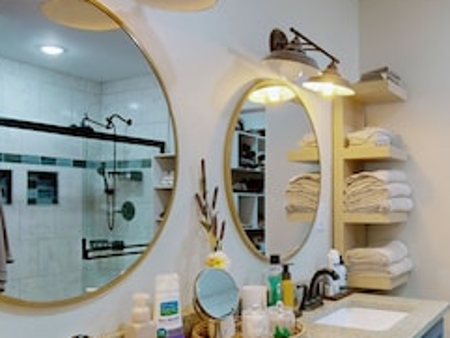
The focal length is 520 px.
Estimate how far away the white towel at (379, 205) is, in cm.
256.1
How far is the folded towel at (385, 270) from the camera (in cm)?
256.2
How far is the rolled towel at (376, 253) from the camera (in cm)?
257.0
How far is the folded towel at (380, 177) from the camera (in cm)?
259.6
